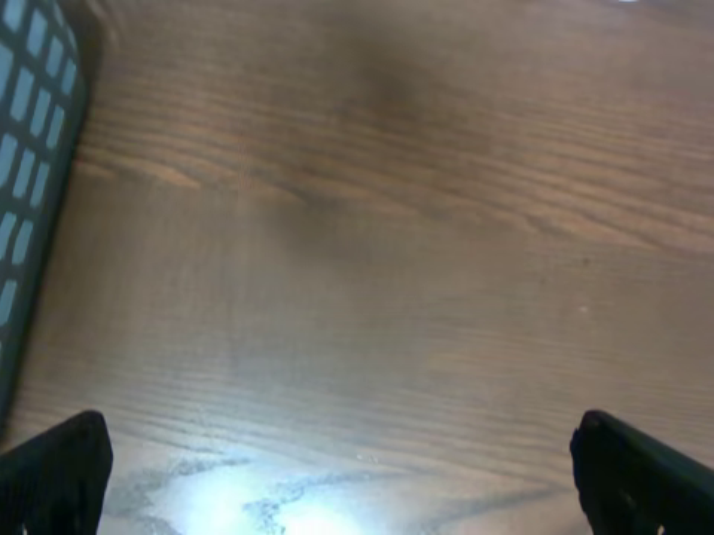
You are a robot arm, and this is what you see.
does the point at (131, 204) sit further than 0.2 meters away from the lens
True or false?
True
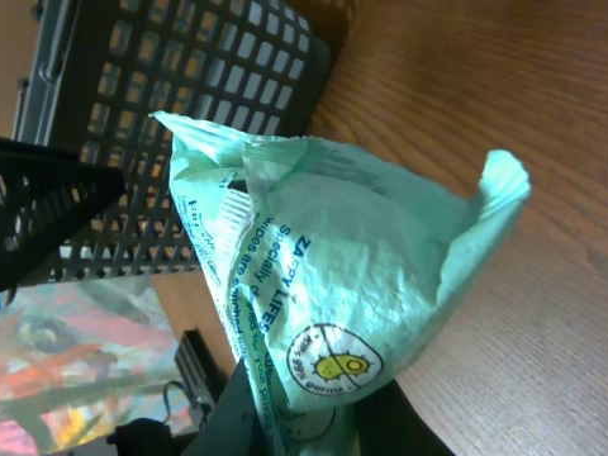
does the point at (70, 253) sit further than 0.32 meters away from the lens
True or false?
True
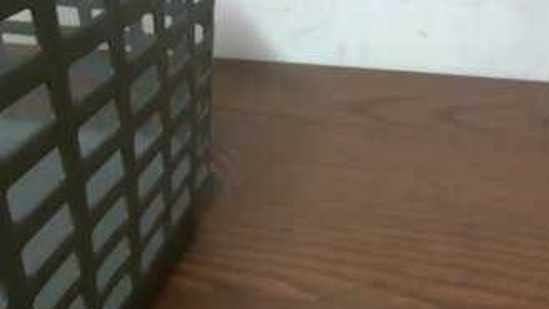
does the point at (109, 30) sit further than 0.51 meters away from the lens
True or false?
False
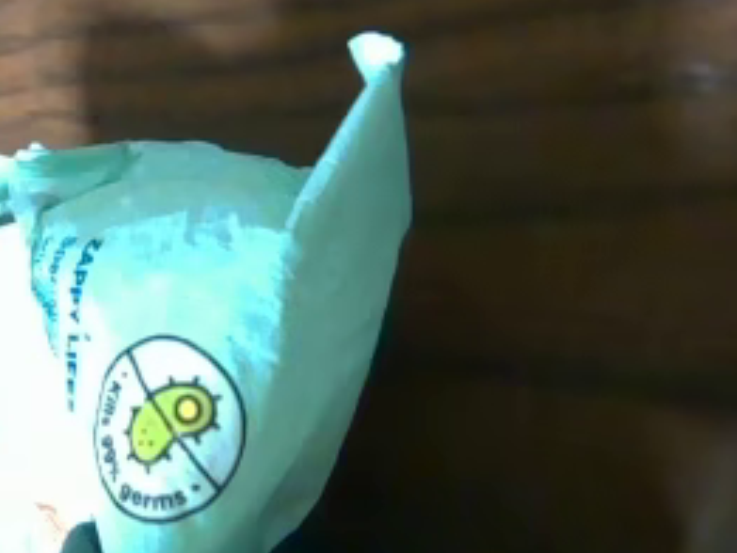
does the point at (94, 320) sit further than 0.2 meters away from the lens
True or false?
False
